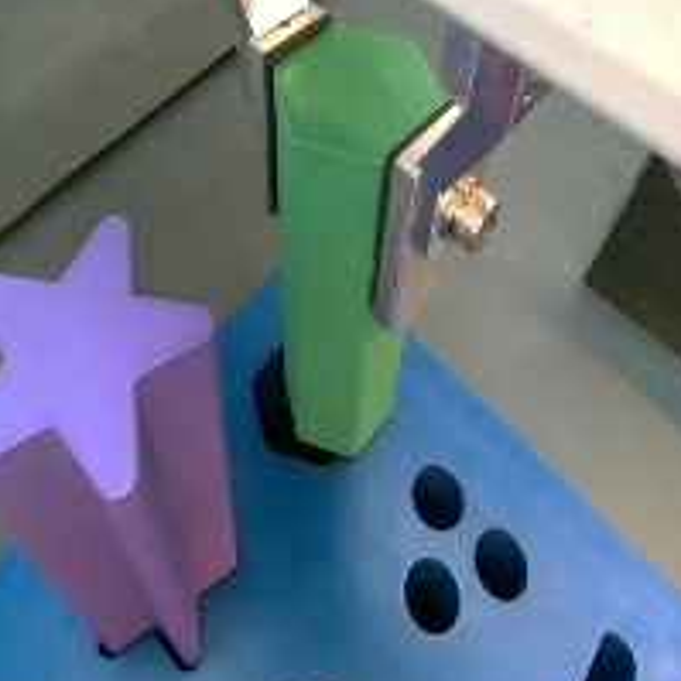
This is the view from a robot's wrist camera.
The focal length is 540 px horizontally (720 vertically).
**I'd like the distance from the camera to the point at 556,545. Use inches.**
7.5 in

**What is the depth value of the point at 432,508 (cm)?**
21.7 cm

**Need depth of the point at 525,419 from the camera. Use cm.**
27.2 cm

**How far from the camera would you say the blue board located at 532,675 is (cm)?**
17.1 cm

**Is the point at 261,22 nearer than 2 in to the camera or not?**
no

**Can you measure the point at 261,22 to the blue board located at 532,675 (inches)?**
6.5 in

